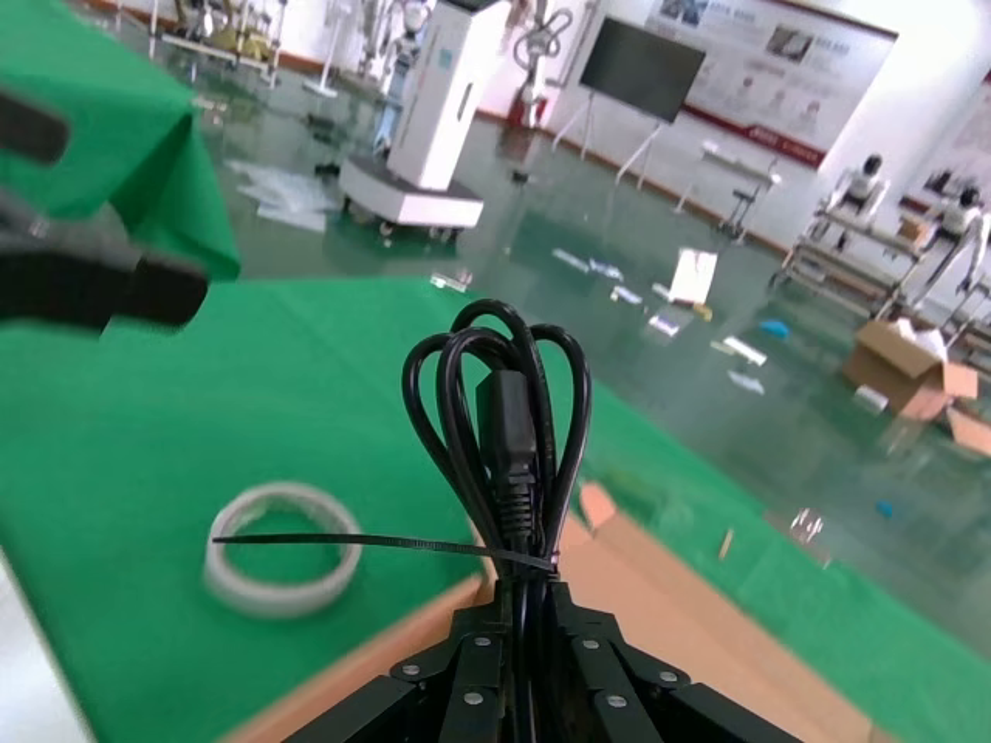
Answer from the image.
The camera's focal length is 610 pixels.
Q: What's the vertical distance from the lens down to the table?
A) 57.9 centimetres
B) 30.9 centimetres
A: B
